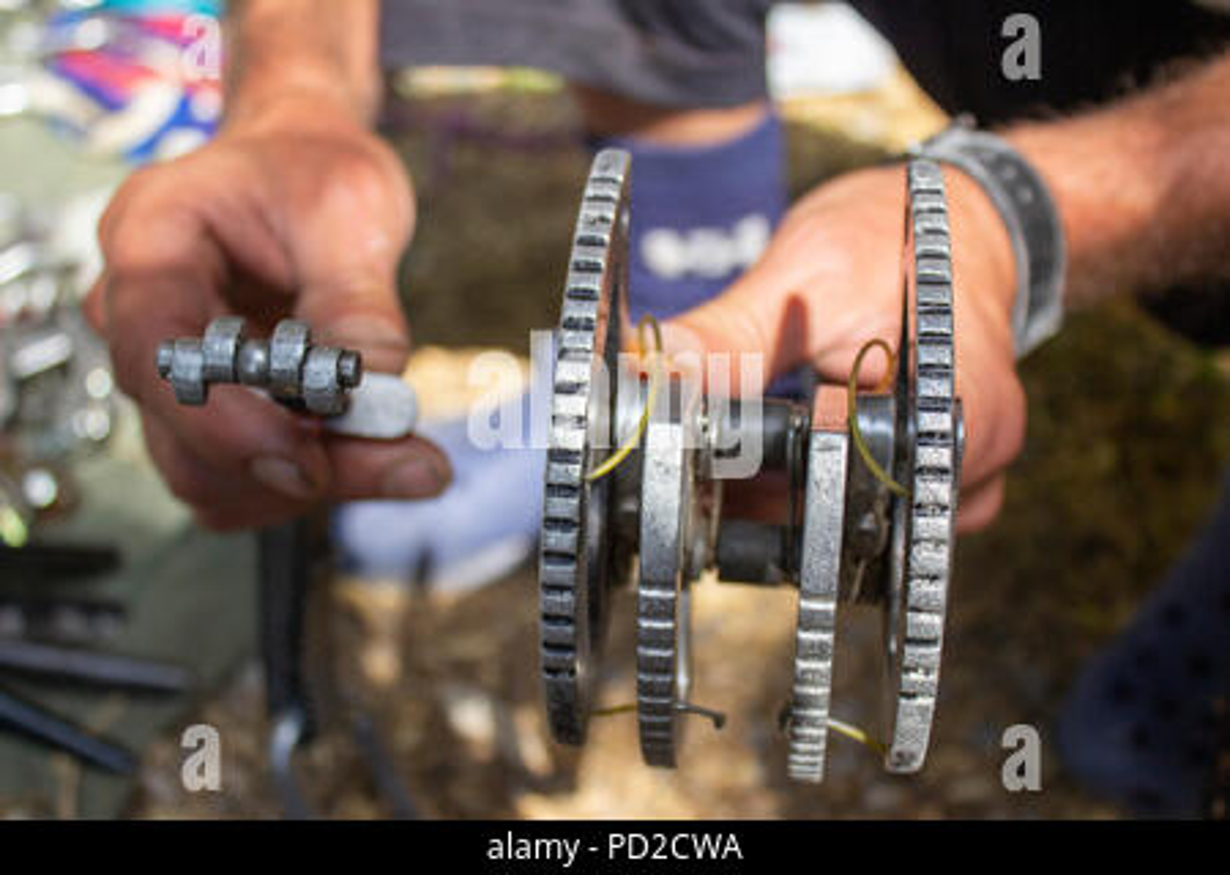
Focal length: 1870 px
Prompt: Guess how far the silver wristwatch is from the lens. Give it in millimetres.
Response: Approximately 522 millimetres.

